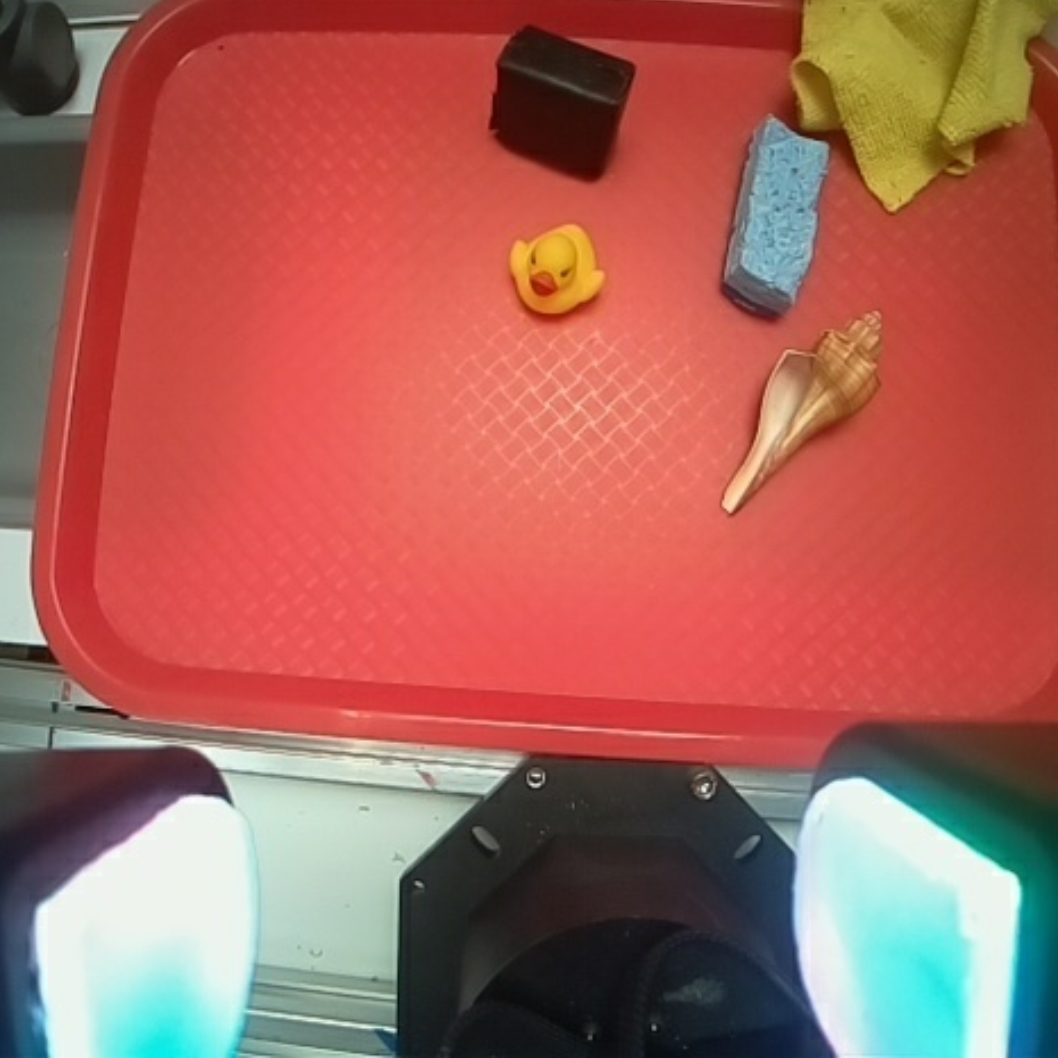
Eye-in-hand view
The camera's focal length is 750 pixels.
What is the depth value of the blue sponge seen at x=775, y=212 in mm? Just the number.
273
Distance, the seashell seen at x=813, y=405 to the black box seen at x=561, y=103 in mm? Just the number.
142
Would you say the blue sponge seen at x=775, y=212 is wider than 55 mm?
No.
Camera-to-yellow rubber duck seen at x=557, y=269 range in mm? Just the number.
273
